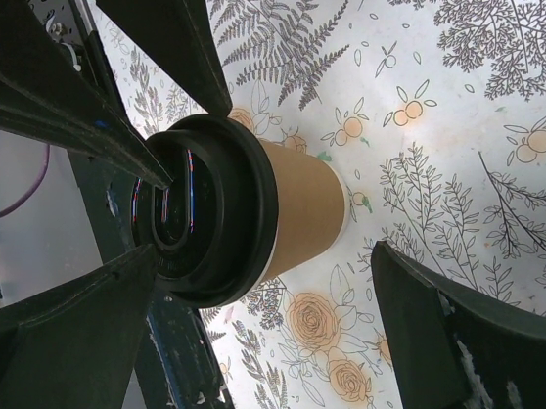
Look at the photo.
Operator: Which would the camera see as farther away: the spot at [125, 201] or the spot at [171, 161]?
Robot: the spot at [125, 201]
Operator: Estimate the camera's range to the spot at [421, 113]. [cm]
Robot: 20.7 centimeters
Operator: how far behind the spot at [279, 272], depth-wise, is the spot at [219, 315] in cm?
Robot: 12.5 centimeters
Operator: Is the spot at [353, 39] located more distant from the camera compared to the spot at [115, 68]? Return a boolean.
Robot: false
